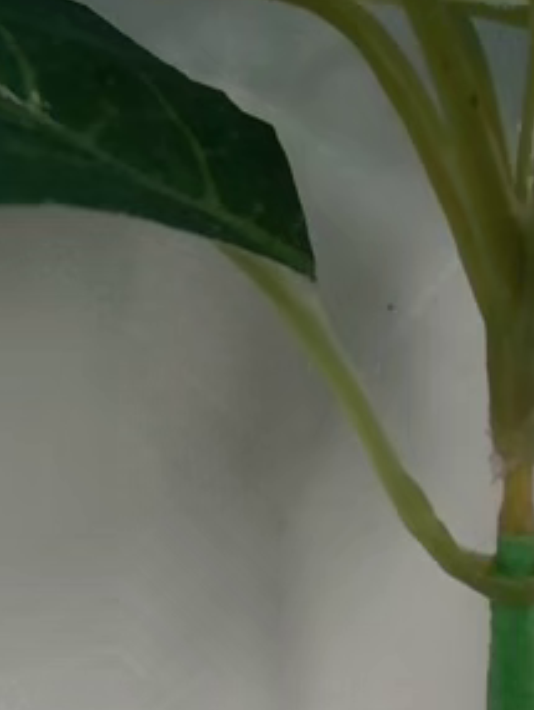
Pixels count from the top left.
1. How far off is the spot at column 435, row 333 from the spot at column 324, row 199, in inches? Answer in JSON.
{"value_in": 0.6}
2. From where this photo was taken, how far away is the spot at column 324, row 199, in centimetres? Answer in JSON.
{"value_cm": 9.6}
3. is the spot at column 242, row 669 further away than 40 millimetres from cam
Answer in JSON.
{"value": true}
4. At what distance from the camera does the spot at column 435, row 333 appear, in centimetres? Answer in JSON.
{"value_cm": 9.5}
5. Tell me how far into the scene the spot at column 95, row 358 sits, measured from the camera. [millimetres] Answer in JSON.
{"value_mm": 96}
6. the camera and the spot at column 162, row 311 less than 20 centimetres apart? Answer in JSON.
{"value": true}
